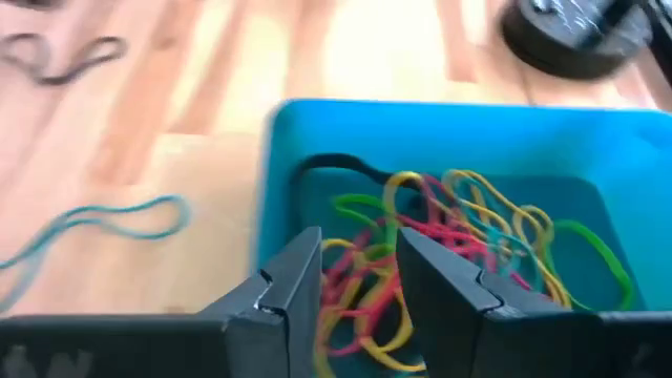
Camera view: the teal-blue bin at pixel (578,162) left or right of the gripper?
Right.
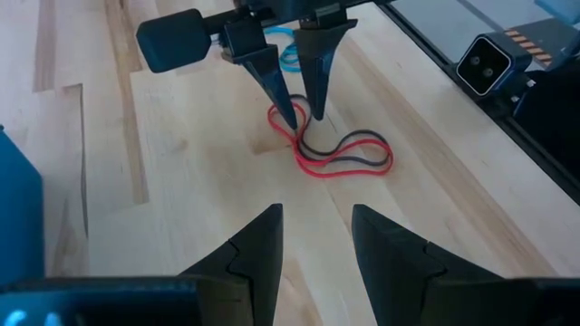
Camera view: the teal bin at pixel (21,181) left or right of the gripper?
Left.
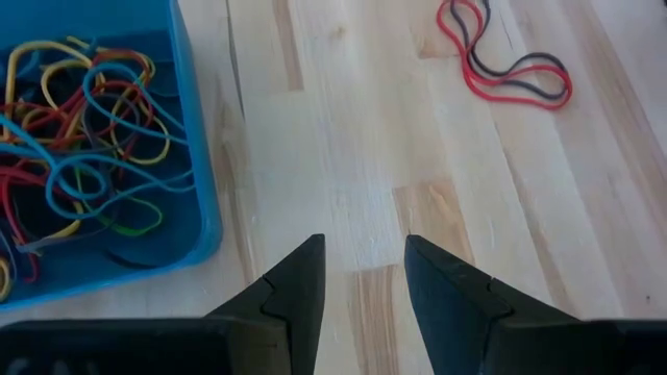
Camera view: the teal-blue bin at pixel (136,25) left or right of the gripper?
Left.
